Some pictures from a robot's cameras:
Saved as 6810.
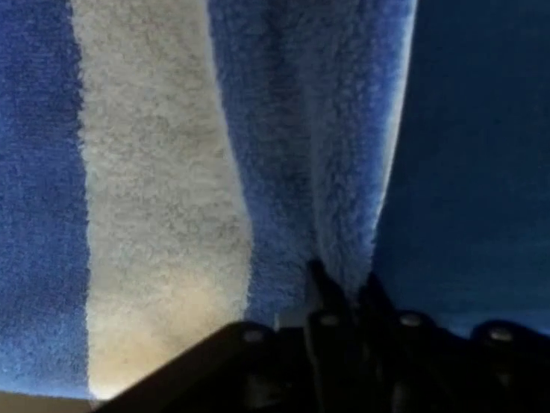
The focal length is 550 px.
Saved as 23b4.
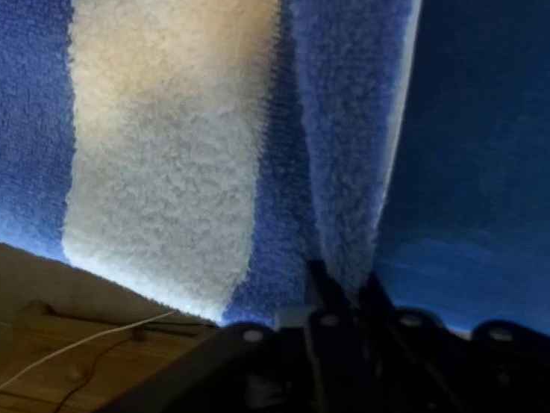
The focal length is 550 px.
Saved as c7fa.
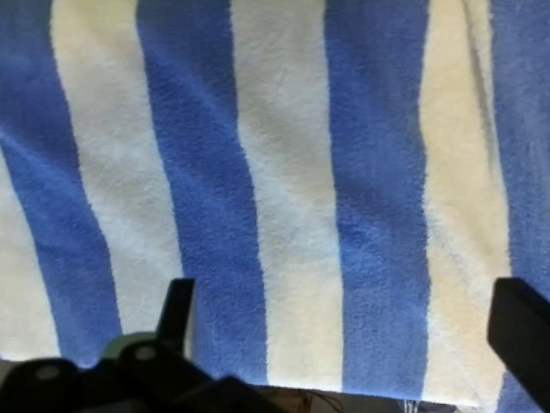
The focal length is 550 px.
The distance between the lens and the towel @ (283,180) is 422 millimetres.
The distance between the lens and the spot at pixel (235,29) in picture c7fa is 392 millimetres.
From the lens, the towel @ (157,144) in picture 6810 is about 191 millimetres away.
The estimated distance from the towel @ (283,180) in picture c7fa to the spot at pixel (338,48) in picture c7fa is 103 millimetres.
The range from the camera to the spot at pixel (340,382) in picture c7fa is 489 millimetres.
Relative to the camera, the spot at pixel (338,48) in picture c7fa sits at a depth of 385 millimetres.
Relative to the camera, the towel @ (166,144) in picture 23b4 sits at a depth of 169 millimetres.
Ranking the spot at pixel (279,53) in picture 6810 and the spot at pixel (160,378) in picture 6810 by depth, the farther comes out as the spot at pixel (279,53) in picture 6810.
